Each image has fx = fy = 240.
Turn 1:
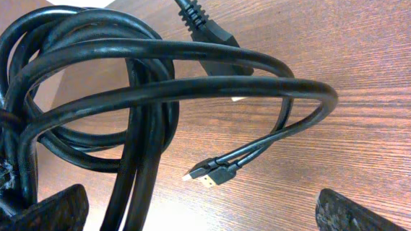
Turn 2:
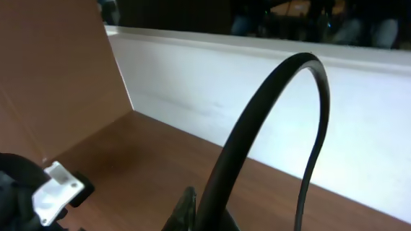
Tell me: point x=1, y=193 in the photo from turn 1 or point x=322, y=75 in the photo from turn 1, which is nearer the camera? Point x=1, y=193 in the photo from turn 1, by the look of it.
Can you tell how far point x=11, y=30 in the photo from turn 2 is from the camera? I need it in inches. Looks like 28.3 inches.
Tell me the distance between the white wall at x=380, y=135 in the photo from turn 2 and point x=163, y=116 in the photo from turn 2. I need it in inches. They're about 30.0 inches apart.
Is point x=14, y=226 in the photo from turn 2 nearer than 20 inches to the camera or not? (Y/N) Y.
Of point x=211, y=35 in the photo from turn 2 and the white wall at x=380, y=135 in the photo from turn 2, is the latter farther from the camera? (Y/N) N.
